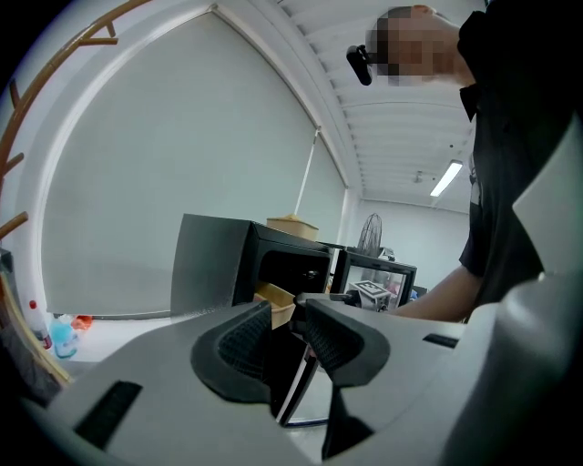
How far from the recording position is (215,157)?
2.296 feet

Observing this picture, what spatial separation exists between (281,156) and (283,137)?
18.6cm

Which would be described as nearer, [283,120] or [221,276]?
[221,276]

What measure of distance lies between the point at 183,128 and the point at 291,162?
3.160 feet

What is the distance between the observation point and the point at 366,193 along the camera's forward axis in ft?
11.20

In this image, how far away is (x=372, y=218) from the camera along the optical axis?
1.07 metres

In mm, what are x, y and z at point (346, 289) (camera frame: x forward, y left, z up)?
(424, -195, -191)

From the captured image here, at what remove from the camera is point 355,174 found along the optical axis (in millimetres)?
2612

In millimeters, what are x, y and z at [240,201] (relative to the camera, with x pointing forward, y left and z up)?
(916, 339, 221)

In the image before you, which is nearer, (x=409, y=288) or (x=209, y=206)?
(x=409, y=288)

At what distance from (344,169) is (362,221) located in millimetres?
1720

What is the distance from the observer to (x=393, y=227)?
9.828ft

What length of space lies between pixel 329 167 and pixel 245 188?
162.0cm

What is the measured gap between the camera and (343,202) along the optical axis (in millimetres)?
2911

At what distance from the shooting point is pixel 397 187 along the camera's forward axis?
272.7 cm

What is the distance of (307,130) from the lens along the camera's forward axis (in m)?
1.38
